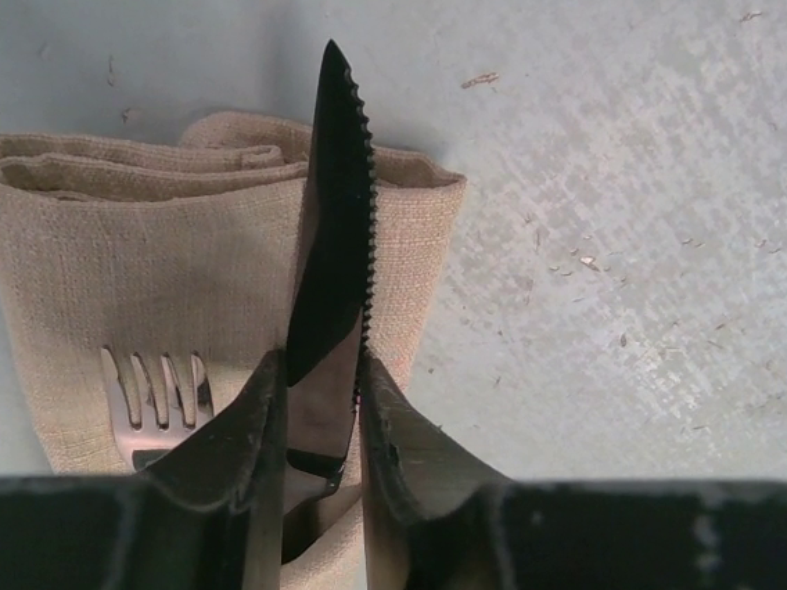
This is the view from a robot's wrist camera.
required lateral move for the fork seen at (148, 436)	Left.
